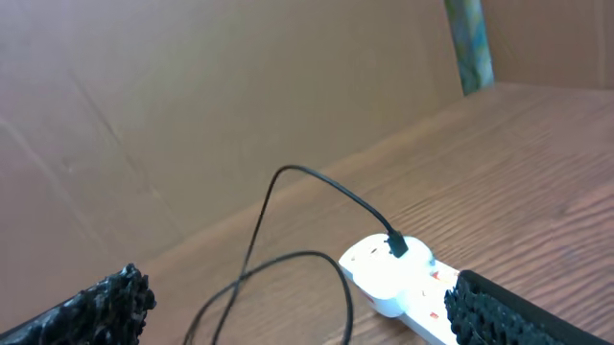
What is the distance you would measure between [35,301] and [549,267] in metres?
0.838

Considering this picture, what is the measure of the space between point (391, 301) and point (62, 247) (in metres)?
0.637

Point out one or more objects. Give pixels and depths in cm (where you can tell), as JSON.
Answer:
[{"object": "cable", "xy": [257, 228]}, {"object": "strip", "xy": [432, 314], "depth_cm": 24.6}]

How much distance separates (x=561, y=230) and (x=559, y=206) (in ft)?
0.118

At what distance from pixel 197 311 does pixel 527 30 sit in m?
0.698

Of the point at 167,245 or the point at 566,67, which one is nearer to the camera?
the point at 566,67

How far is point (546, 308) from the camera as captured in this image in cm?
23.9

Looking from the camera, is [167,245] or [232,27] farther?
[167,245]

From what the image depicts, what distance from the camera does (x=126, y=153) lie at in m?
0.567

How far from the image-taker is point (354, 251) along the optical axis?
1.132 ft

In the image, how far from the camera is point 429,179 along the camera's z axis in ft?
1.487

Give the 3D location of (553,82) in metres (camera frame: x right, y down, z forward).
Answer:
(0.435, -0.155, 0.539)

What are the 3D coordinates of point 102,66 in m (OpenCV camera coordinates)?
(-0.340, -0.176, 0.519)

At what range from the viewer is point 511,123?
0.494 meters

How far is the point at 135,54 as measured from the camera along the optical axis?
1.716ft

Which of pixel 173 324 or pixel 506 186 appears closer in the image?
pixel 506 186

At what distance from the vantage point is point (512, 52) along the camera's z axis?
0.589 m

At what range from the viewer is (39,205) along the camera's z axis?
56.4cm
